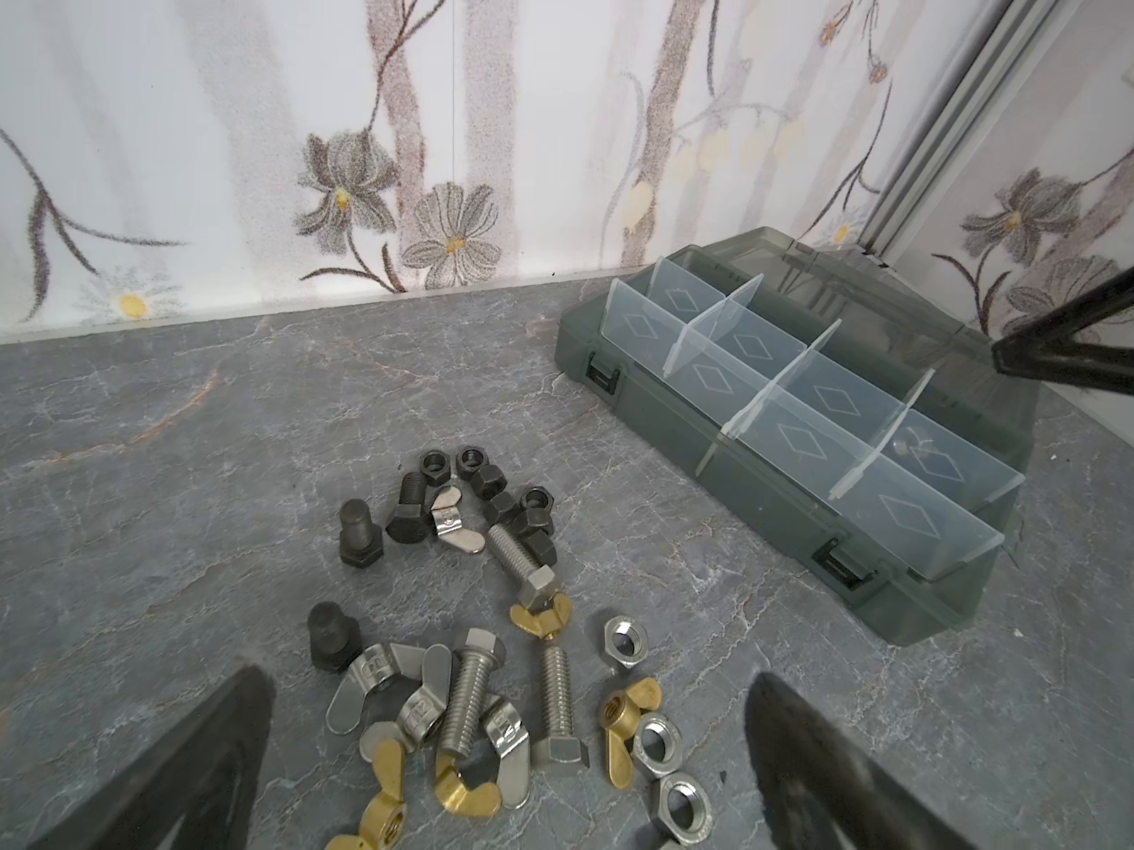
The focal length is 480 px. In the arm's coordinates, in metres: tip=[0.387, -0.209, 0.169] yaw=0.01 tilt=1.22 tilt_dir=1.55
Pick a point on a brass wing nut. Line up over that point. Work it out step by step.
Brass wing nut: at (640, 698)
Going straight down, the gripper lands at: (465, 802)
Offset right in the image ≈ 0.086 m
Offset up in the image ≈ 0.041 m
Image right, in the arm's axes = (cos(yaw), sin(yaw)) = (cos(0.01), sin(0.01)) = (1.000, 0.010)
Image up, in the arm's axes = (-sin(yaw), cos(yaw)) = (-0.010, 1.000)
Move = offset right · image right + offset up · image up = 0.086 · (1.000, 0.010) + 0.041 · (-0.010, 1.000) = (0.086, 0.042) m
New position = tip + move = (0.387, -0.209) + (0.086, 0.042) = (0.473, -0.167) m
Length of the move = √(0.086² + 0.042²) = 0.096 m
Lined up already (within 0.02 m)? 0.096 ≥ 0.02, so no
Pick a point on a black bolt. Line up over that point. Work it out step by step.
Black bolt: at (337, 644)
Going straight down, the gripper lands at: (465, 802)
Offset right in the image ≈ -0.065 m
Offset up in the image ≈ 0.057 m
Image right, in the arm's axes = (cos(yaw), sin(yaw)) = (cos(0.01), sin(0.01)) = (1.000, 0.010)
Image up, in the arm's axes = (-sin(yaw), cos(yaw)) = (-0.010, 1.000)
Move = offset right · image right + offset up · image up = -0.065 · (1.000, 0.010) + 0.057 · (-0.010, 1.000) = (-0.066, 0.056) m
New position = tip + move = (0.387, -0.209) + (-0.066, 0.056) = (0.321, -0.153) m
Length of the move = √((-0.066)² + 0.056²) = 0.087 m
Lined up already (within 0.02 m)? 0.087 ≥ 0.02, so no
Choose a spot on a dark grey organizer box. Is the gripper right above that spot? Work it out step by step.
Dark grey organizer box: at (904, 609)
Going straight down, the gripper lands at: (465, 802)
Offset right in the image ≈ 0.235 m
Offset up in the image ≈ 0.079 m
Image right, in the arm's axes = (cos(yaw), sin(yaw)) = (cos(0.01), sin(0.01)) = (1.000, 0.010)
Image up, in the arm's axes = (-sin(yaw), cos(yaw)) = (-0.010, 1.000)
Move = offset right · image right + offset up · image up = 0.235 · (1.000, 0.010) + 0.079 · (-0.010, 1.000) = (0.234, 0.081) m
New position = tip + move = (0.387, -0.209) + (0.234, 0.081) = (0.621, -0.128) m
Length of the move = √(0.234² + 0.081²) = 0.248 m
Lined up (within 0.02 m)? 0.248 ≥ 0.02, so no
